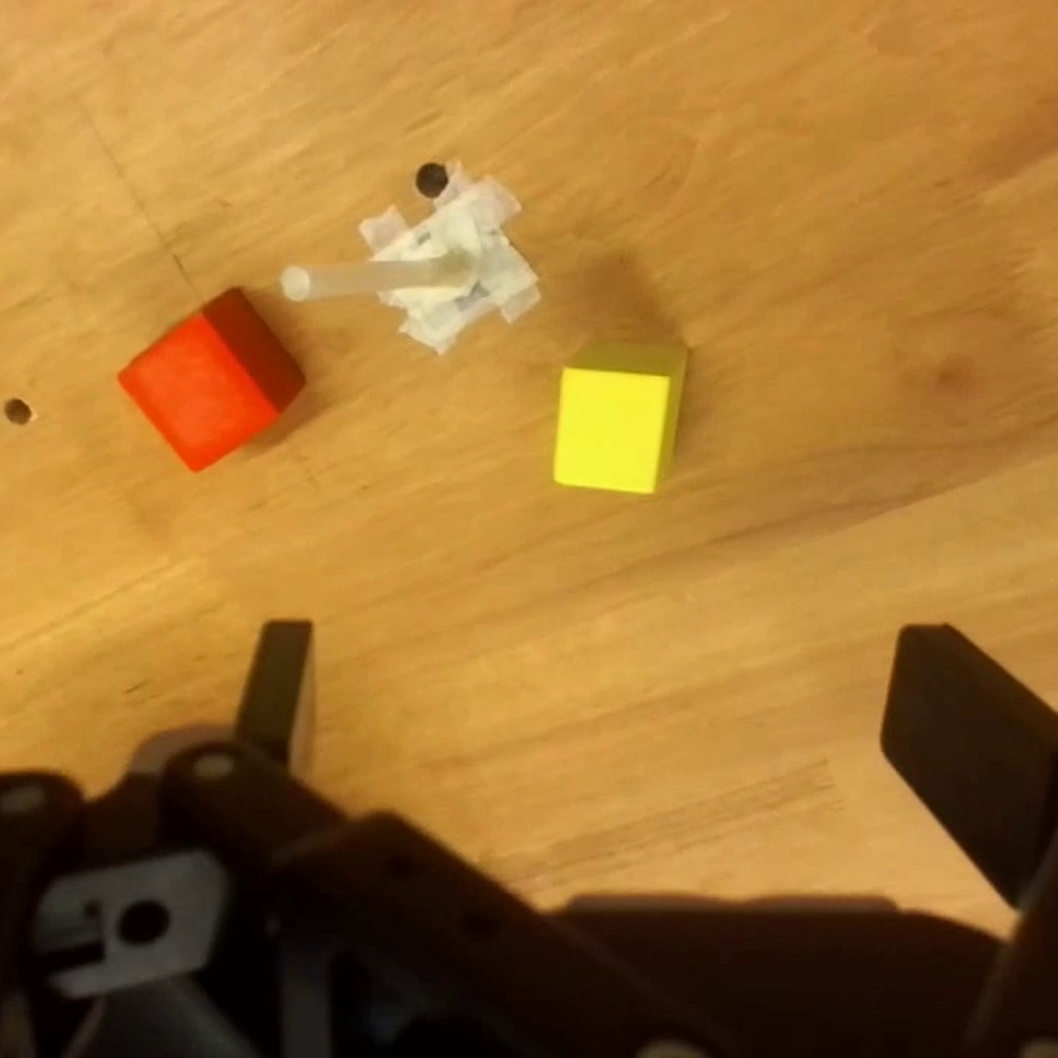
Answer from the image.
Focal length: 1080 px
- I need the width of the orange-red block at (210, 379).
- 44 millimetres
- Width of the bright yellow cube-shaped block at (622, 379) please.
- 31 millimetres
- Tell me the distance from the camera to the orange-red block at (210, 379).
- 309 millimetres
